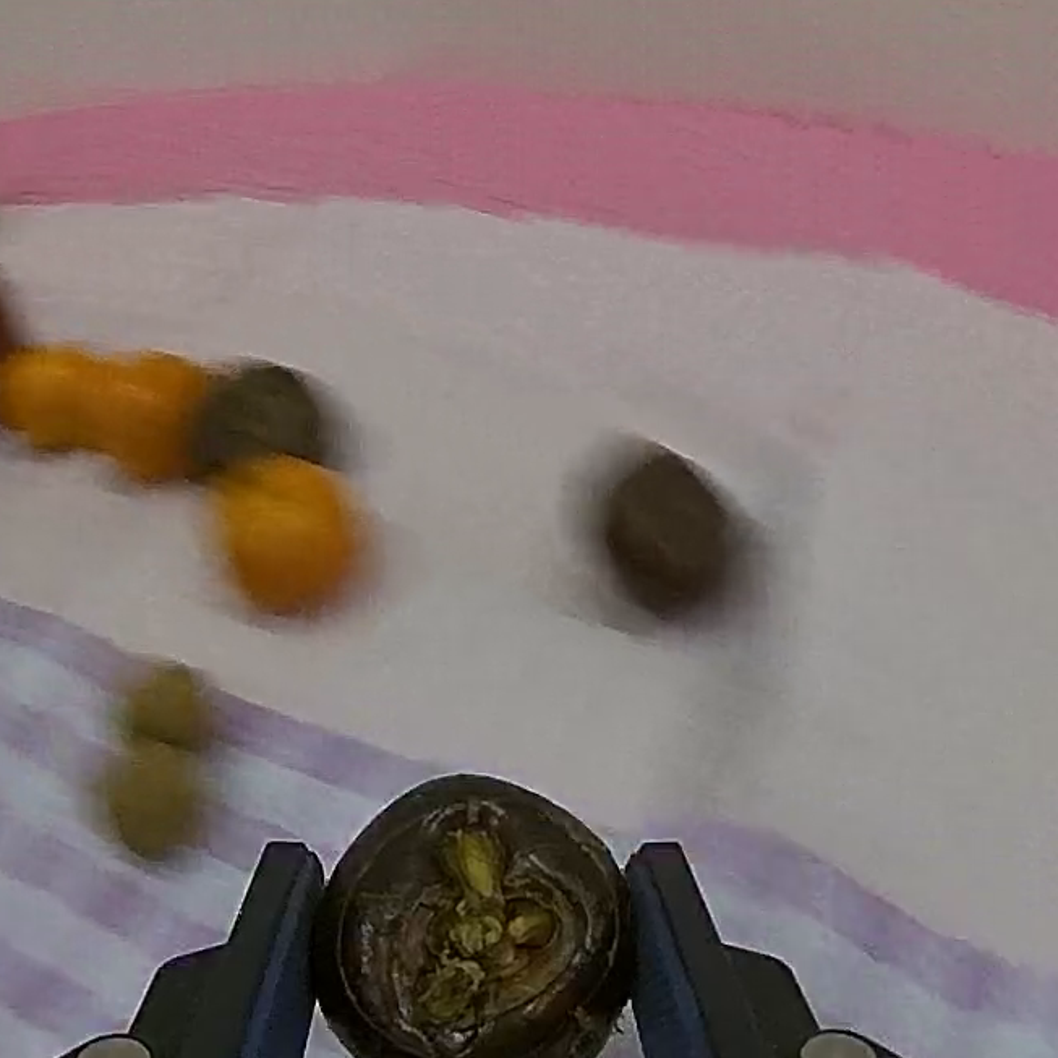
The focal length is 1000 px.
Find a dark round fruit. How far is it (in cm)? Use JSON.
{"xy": [470, 930], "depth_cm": 10.5}
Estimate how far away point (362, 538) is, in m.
0.253
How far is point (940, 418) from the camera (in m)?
0.271
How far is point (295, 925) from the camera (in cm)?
10.3
